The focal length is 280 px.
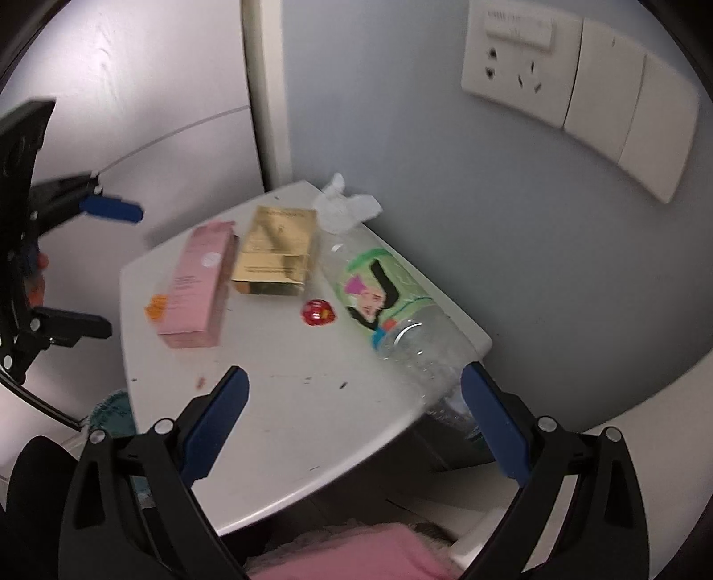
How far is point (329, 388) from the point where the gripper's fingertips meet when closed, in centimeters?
9.3

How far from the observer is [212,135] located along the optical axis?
0.353 meters

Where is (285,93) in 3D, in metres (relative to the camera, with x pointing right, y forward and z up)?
(-0.109, 0.335, 0.320)

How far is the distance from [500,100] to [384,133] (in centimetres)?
13.5

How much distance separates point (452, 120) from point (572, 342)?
20.2 centimetres

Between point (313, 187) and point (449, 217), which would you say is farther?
point (313, 187)

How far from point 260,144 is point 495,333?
467 mm

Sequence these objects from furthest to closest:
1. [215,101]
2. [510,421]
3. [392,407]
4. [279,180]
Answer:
[279,180], [215,101], [392,407], [510,421]

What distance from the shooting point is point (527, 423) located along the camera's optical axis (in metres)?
0.063

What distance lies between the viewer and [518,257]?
7.48 inches

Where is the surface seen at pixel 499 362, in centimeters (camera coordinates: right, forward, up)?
(15.5, 26.0, -7.0)

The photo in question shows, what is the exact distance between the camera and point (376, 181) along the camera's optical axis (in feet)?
0.963

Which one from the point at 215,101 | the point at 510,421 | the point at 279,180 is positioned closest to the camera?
the point at 510,421

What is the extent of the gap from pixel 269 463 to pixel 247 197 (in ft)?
1.521

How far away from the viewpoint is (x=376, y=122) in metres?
0.239

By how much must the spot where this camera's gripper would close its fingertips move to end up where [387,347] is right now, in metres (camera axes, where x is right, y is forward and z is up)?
(0.021, 0.062, 0.001)

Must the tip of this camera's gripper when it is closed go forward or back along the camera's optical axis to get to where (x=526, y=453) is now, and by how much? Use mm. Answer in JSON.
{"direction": "back", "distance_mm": 75}

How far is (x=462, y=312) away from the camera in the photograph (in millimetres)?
255

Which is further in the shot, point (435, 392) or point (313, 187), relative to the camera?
point (313, 187)

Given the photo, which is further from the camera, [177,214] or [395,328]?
[177,214]

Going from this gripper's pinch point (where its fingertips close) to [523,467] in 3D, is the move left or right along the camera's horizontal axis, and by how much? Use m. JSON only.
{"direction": "right", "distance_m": 0.044}

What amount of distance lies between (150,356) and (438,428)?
1.602 ft

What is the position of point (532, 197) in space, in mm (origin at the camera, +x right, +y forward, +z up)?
(124, 154, 70)

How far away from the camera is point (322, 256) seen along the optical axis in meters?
0.285

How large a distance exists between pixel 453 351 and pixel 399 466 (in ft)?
1.768

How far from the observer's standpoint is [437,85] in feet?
0.530

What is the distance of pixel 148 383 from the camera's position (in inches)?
7.87
